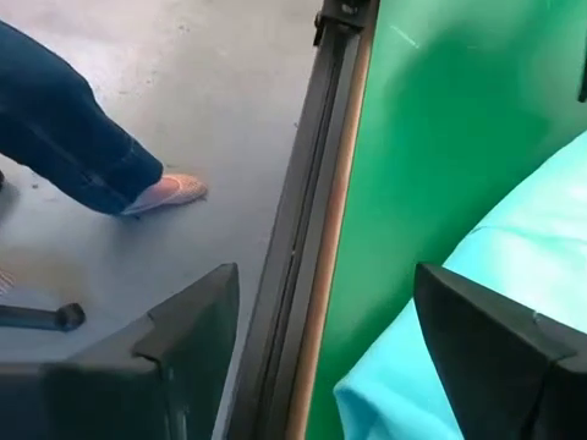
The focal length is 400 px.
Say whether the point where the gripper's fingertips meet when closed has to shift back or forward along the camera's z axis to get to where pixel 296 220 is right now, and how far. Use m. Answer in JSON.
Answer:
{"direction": "forward", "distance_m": 0.054}

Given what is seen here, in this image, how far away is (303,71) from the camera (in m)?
1.133

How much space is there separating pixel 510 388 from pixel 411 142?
0.465ft

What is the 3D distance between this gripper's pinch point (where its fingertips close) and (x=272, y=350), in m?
0.045

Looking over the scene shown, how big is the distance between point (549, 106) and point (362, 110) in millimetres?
111

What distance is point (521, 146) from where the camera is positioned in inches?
8.00

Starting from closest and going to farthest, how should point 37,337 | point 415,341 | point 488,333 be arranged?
point 488,333
point 415,341
point 37,337

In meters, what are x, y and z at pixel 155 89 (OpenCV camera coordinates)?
(-0.359, -0.340, 1.031)

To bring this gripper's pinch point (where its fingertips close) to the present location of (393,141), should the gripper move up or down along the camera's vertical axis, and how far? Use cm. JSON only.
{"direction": "up", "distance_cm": 5.7}

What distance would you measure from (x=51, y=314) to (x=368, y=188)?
78.7cm

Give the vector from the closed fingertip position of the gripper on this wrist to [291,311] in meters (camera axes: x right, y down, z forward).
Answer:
(-0.011, 0.015, 0.038)

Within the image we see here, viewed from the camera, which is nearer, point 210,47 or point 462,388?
point 462,388

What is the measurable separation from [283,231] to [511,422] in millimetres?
105

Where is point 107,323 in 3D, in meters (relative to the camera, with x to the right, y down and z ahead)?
(-0.379, 0.210, 0.801)

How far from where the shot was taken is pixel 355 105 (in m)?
0.192

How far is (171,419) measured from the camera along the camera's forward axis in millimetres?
59

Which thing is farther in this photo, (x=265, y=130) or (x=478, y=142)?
(x=265, y=130)

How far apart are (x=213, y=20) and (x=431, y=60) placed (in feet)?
3.618

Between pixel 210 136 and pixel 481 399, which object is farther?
pixel 210 136

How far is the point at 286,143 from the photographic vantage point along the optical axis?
1031mm

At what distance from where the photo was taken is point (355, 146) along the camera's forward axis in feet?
0.603

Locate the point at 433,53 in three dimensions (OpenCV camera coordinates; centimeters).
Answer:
(7.8, -9.3, 22.1)

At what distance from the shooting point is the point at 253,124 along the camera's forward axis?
1.037 meters

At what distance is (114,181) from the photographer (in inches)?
28.01

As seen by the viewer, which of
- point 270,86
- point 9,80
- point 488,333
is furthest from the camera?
point 270,86

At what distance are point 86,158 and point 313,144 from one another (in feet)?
1.891

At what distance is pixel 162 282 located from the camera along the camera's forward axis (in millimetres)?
850
